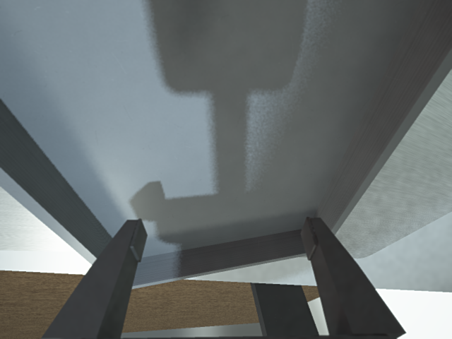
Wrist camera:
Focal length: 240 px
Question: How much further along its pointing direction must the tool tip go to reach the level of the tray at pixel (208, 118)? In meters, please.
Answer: 0.041 meters

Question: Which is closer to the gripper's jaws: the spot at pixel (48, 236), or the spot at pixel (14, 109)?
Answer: the spot at pixel (14, 109)

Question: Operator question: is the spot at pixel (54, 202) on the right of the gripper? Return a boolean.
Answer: false

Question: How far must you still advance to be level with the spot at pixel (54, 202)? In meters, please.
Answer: 0.014 meters

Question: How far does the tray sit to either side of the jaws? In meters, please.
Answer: left: 0.007 meters

